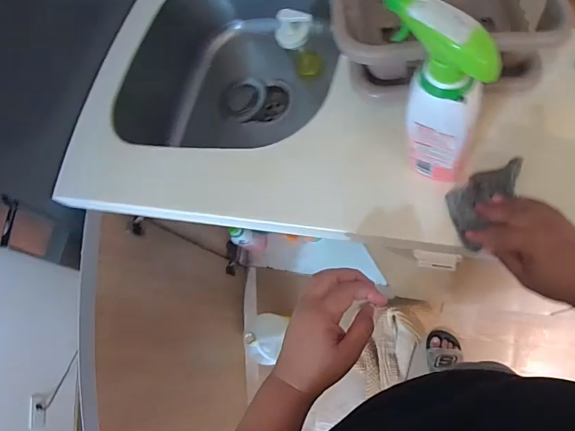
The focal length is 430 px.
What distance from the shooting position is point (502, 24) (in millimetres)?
458

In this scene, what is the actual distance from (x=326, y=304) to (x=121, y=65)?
565 mm

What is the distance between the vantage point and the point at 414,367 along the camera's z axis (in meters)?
1.177

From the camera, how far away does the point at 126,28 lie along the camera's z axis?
2.339 feet

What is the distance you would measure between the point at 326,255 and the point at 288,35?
27.47 inches

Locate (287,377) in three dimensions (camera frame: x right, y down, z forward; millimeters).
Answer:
(-5, 149, 383)

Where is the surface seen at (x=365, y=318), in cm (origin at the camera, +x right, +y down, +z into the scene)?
(7.5, 10.2, 40.9)

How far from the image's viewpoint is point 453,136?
0.353 metres

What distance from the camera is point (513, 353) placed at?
1109 millimetres

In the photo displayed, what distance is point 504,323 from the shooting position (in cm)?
115.0

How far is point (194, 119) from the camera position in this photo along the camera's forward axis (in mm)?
846

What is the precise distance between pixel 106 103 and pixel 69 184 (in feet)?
0.474

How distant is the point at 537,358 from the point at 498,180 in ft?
3.147

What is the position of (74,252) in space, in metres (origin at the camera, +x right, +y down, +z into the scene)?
(-0.410, 0.061, 0.743)

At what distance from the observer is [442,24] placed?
0.870 ft

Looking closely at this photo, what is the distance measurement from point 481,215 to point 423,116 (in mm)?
140

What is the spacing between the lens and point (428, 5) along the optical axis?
26.8cm
